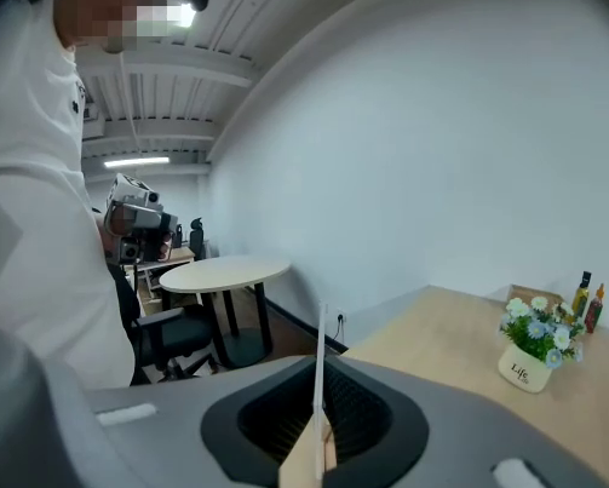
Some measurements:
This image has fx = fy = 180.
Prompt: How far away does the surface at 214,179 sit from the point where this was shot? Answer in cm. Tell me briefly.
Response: The surface at 214,179 has a depth from the camera of 364.8 cm.

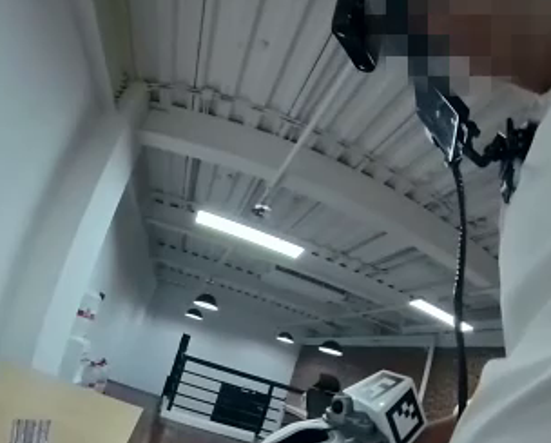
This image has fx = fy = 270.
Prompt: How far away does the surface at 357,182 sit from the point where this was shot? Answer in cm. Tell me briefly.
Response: The surface at 357,182 has a depth from the camera of 259.5 cm.

